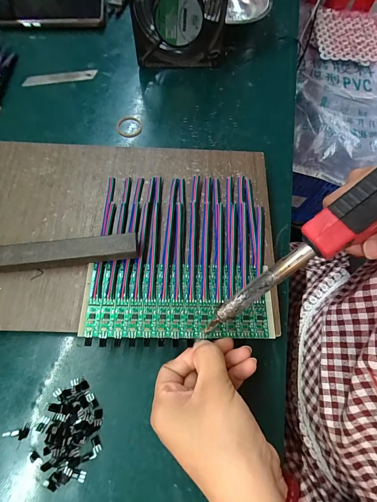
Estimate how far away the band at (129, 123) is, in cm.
35.8
